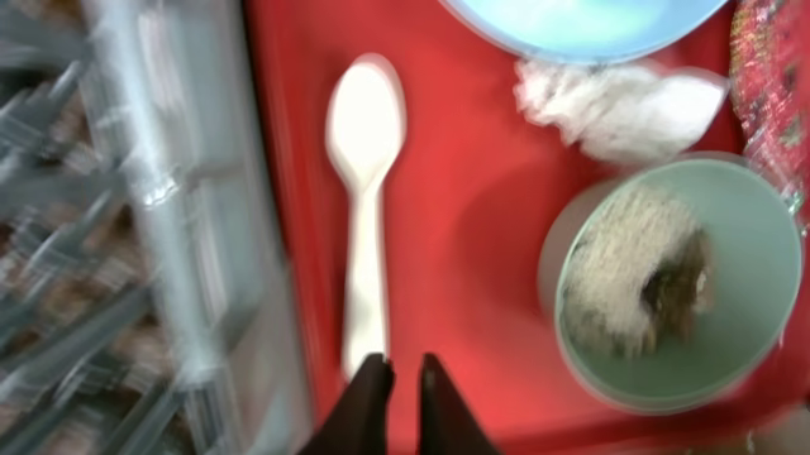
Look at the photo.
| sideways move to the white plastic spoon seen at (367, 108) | 17 mm left |
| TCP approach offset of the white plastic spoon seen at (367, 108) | 120 mm |
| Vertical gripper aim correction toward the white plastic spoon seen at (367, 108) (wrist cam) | up |
